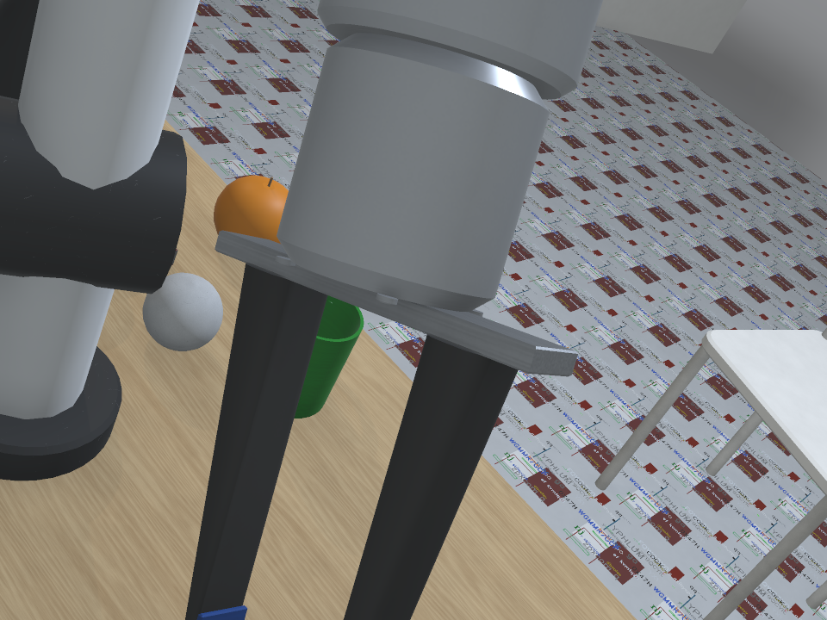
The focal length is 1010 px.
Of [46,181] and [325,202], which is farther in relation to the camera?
[46,181]

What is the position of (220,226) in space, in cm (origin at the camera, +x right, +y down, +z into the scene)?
(-18.6, -8.0, 97.5)

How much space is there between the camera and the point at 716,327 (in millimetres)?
3078

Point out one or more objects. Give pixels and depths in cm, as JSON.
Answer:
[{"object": "ball", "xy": [183, 313], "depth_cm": 82.5}]

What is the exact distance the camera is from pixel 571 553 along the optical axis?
878 millimetres

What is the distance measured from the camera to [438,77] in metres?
0.216

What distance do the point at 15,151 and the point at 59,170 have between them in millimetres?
25

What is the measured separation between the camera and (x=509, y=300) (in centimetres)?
270.2

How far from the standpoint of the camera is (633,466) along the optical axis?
2.368 metres

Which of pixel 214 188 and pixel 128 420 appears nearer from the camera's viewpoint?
pixel 128 420

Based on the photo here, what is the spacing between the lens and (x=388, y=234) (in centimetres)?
22.0

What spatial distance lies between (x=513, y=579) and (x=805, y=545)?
1831 mm

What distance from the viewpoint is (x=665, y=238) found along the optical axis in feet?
11.217

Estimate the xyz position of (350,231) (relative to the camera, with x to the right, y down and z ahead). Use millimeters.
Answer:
(-14, -17, 221)

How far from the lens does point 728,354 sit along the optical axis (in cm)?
198.0

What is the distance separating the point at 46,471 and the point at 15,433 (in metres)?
0.036

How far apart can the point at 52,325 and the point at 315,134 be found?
0.475m

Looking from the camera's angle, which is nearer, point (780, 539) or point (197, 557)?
point (197, 557)
